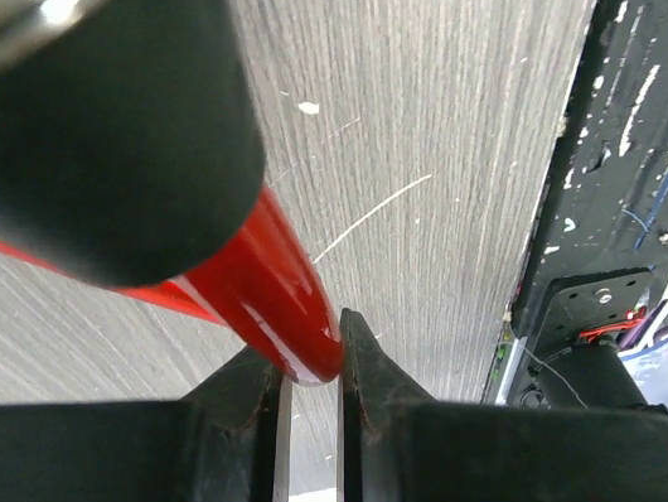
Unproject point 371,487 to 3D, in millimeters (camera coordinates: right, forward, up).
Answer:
(4, 55, -27)

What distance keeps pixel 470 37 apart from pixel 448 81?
0.75 inches

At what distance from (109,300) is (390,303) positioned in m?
0.169

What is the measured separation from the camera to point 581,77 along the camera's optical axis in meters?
0.222

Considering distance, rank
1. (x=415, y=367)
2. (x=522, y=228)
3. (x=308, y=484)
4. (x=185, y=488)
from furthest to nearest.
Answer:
(x=308, y=484), (x=415, y=367), (x=522, y=228), (x=185, y=488)

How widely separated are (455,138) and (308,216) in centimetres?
8.0

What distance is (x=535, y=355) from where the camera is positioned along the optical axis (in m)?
0.389

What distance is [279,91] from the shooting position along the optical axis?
0.197 meters

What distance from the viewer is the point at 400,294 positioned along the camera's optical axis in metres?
0.314

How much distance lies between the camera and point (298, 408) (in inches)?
16.12

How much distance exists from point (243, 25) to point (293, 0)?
1.9cm

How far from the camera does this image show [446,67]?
0.203m

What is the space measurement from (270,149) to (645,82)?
0.172 m

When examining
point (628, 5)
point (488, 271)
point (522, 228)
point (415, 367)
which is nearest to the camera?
point (628, 5)

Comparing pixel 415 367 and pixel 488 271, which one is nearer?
pixel 488 271

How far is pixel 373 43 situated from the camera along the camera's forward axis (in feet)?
0.623

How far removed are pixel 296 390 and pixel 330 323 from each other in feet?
1.010

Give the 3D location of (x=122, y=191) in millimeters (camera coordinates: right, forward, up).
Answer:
(-18, 41, 5)

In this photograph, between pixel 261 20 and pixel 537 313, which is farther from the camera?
pixel 537 313

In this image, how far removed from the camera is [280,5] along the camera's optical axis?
0.569ft

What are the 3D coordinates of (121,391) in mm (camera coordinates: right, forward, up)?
(-150, 341, -99)

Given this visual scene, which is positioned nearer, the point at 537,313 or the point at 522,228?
the point at 522,228

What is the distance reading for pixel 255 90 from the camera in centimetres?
19.4
